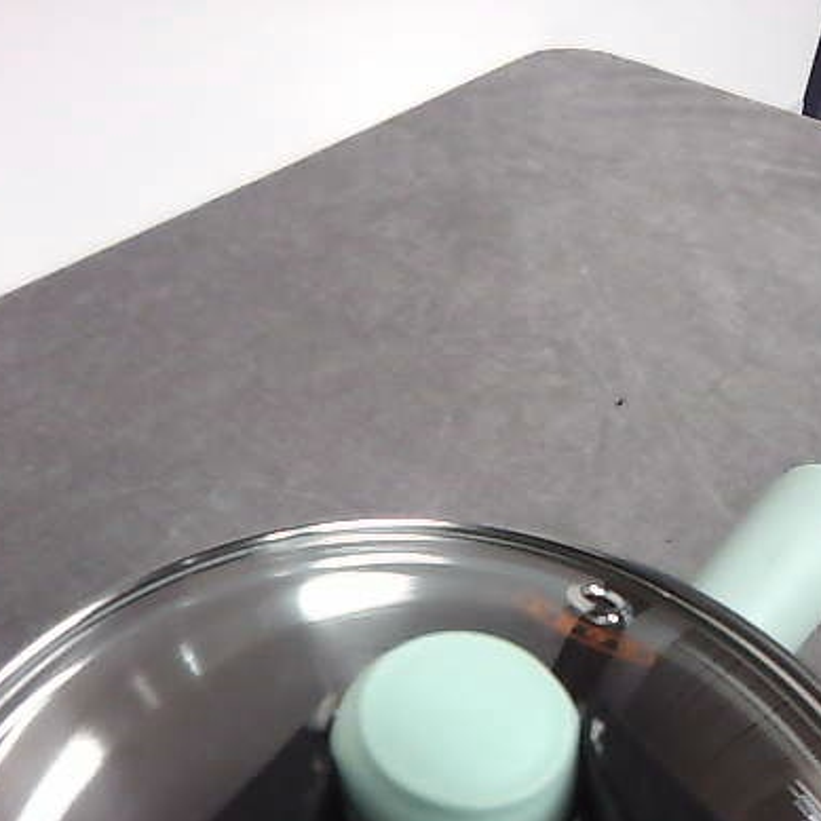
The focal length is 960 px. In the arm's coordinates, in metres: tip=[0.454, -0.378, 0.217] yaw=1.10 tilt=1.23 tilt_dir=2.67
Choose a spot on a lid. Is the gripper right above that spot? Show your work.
Lid: pixel (127, 727)
Spot straight below the gripper: (467, 737)
Offset right in the picture ≈ -0.058 m
Offset up in the picture ≈ 0.026 m
Picture right, in the arm's axes = (cos(yaw), sin(yaw)) = (cos(1.10), sin(1.10)) = (0.454, 0.891)
Picture up, in the arm's axes = (-sin(yaw), cos(yaw)) = (-0.891, 0.454)
Move = offset right · picture right + offset up · picture up = -0.058 · (0.454, 0.891) + 0.026 · (-0.891, 0.454) = (-0.049, -0.040) m
New position = tip + move = (0.454, -0.378) + (-0.049, -0.040) = (0.405, -0.418) m
Distance to move = √((-0.049)² + (-0.040)²) = 0.063 m
Lined up (within 0.02 m)? 0.063 ≥ 0.02, so no
